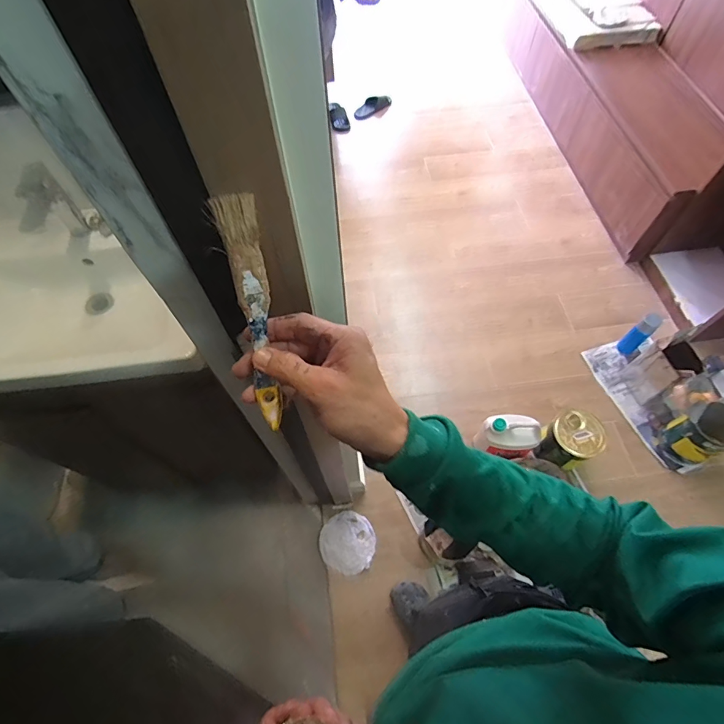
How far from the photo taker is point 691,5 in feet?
6.290

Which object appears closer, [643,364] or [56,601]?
[56,601]

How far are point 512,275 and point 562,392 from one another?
648mm

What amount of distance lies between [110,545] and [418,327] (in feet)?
4.629

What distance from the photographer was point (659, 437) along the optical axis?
1566 mm

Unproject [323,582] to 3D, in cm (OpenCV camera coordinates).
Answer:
(-13.2, 74.7, 141.0)

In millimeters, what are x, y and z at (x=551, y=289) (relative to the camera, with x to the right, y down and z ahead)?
(901, -343, 1982)

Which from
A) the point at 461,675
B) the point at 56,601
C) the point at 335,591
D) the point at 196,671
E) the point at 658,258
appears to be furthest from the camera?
the point at 658,258

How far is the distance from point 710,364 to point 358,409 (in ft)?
6.446

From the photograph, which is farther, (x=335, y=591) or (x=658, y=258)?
(x=658, y=258)

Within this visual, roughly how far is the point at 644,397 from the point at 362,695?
4.831 feet

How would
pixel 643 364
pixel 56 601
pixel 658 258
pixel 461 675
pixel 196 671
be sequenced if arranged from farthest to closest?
pixel 658 258, pixel 643 364, pixel 196 671, pixel 56 601, pixel 461 675

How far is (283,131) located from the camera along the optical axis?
12.88 inches

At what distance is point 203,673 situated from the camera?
3.884 ft

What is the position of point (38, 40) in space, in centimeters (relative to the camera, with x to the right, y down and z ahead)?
(-18.5, -18.4, 23.8)

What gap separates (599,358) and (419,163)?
60.06 inches

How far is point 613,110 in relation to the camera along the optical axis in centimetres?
203.6

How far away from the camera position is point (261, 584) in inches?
55.24

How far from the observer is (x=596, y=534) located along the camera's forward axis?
1.079 ft

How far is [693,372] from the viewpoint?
4.617 ft

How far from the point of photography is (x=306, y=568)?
1.425 m

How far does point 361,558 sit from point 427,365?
779 mm
